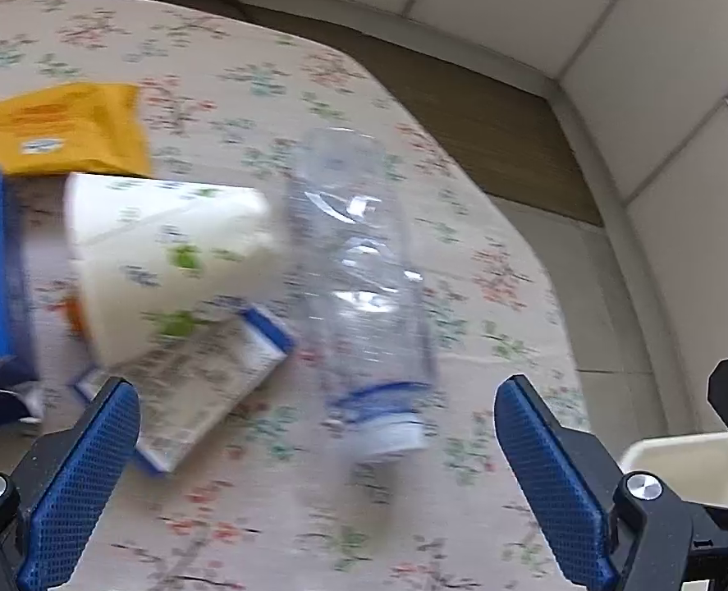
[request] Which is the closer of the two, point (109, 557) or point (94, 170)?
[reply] point (109, 557)
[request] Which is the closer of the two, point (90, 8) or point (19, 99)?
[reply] point (19, 99)
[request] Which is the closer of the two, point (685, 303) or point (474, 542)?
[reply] point (474, 542)
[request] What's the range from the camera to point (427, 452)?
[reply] approximately 10.3 inches
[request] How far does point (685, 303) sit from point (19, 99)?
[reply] approximately 34.0 inches
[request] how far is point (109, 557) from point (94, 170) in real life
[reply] approximately 7.8 inches
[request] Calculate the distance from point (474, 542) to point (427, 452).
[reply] approximately 2.2 inches
